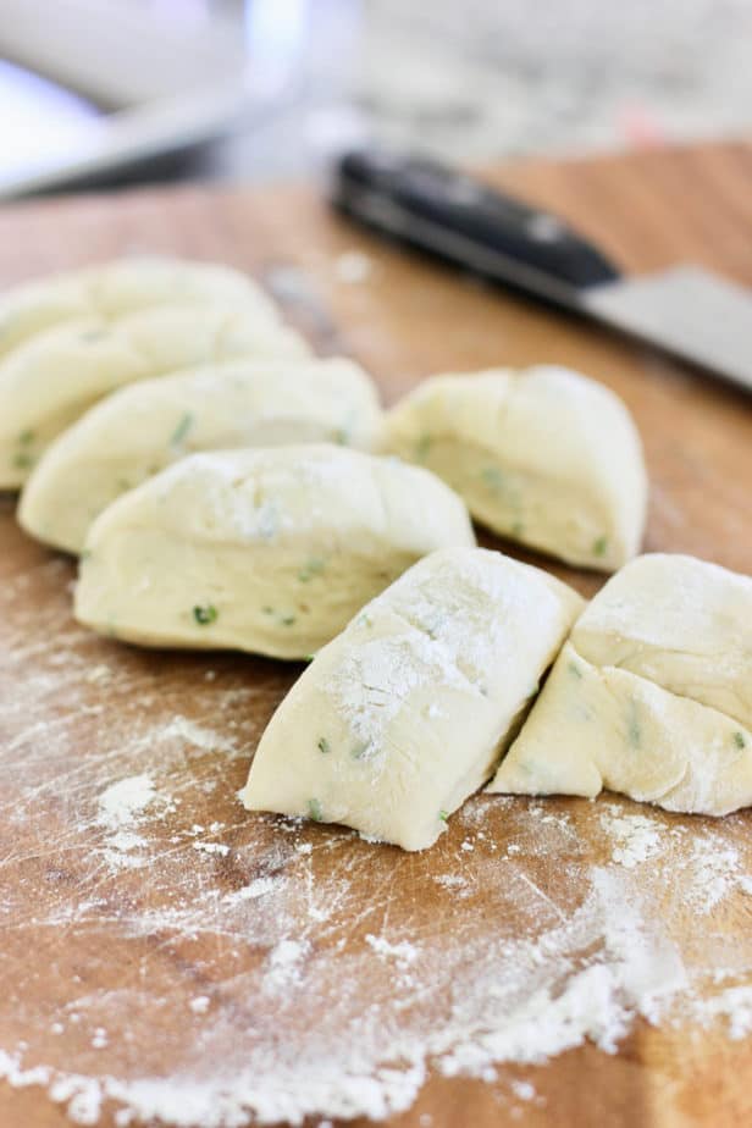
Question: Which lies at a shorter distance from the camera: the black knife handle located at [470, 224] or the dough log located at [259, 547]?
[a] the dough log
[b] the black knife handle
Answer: [a]

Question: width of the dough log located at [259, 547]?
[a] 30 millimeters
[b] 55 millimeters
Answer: [b]

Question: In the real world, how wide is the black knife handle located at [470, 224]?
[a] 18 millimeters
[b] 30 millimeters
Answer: [b]

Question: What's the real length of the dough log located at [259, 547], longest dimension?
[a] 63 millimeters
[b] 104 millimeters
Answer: [b]

